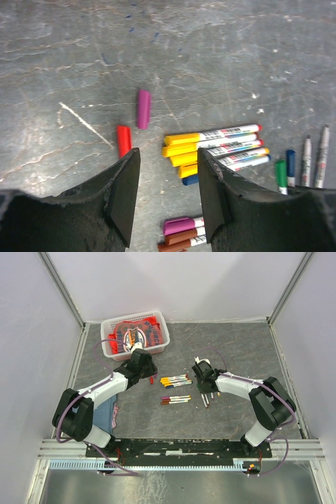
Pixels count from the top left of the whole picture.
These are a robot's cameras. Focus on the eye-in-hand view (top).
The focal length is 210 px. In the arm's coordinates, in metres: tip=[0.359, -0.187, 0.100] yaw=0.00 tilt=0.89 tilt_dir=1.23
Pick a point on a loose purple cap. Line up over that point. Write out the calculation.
Loose purple cap: at (143, 108)
Going straight down, the gripper lands at: (139, 138)
Error right in the picture ≈ 0.003 m
Error up in the picture ≈ 0.034 m
Picture right, in the arm's axes = (cos(yaw), sin(yaw)) = (cos(0.00), sin(0.00)) = (1.000, 0.000)
Picture up, in the arm's axes = (-sin(yaw), cos(yaw)) = (0.000, 1.000)
Move = error right * picture right + error up * picture up = 0.003 * (1.000, 0.000) + 0.034 * (0.000, 1.000) = (0.003, 0.034) m
Target = tip + move = (0.359, -0.187) + (0.003, 0.034) = (0.362, -0.153) m
Distance to move = sqrt(0.003^2 + 0.034^2) = 0.034 m
Lined up to begin with (within 0.02 m)? 0.034 >= 0.02, so no
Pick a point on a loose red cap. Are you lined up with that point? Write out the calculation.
Loose red cap: at (124, 141)
Going straight down, the gripper lands at: (139, 138)
Error right in the picture ≈ -0.019 m
Error up in the picture ≈ 0.000 m
Picture right, in the arm's axes = (cos(yaw), sin(yaw)) = (cos(0.00), sin(0.00)) = (1.000, 0.000)
Picture up, in the arm's axes = (-sin(yaw), cos(yaw)) = (0.000, 1.000)
Move = error right * picture right + error up * picture up = -0.019 * (1.000, 0.000) + 0.000 * (0.000, 1.000) = (-0.019, 0.000) m
Target = tip + move = (0.359, -0.187) + (-0.019, 0.000) = (0.340, -0.187) m
Distance to move = sqrt((-0.019)^2 + 0.000^2) = 0.019 m
Lined up (within 0.02 m)? 0.019 < 0.02, so yes
